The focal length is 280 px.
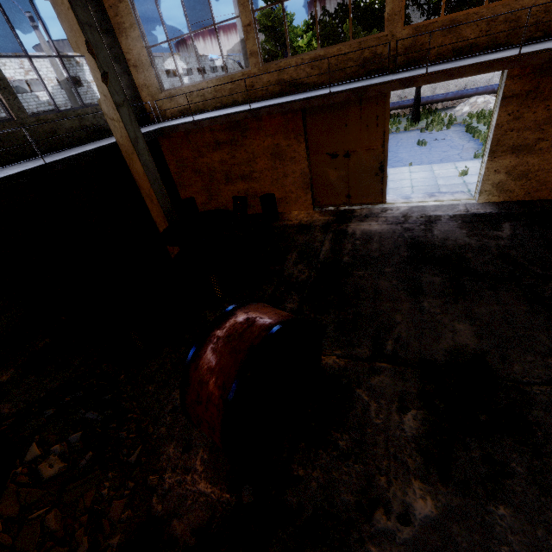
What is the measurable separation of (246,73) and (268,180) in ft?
11.6

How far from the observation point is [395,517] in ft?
11.0

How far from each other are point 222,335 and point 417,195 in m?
10.8

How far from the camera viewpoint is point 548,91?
282 inches

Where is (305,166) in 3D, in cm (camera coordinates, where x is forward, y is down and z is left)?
(1027, -409, -111)

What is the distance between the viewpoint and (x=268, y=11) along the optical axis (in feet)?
65.8

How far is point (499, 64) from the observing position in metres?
5.50

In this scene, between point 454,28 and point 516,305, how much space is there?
7.07 metres

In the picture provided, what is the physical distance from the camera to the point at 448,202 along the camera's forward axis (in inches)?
378

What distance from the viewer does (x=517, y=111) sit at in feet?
24.9

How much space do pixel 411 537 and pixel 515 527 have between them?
1.14 meters

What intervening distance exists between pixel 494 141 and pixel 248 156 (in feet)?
26.1

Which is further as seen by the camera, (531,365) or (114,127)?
(114,127)

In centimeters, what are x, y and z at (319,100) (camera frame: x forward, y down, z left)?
(684, -435, -108)

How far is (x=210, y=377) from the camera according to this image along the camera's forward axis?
3.29 m

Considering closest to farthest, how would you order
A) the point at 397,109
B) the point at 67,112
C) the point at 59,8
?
the point at 59,8 < the point at 67,112 < the point at 397,109

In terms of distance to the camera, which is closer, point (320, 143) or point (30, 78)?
point (320, 143)

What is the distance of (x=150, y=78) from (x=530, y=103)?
1204cm

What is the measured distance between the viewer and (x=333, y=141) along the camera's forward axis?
32.0ft

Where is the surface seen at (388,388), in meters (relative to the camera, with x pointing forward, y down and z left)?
(4.65, 1.90, -1.90)

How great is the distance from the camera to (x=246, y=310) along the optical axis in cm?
385

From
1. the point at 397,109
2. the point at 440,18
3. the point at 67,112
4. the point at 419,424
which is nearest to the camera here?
the point at 419,424

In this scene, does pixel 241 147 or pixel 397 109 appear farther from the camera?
pixel 397 109
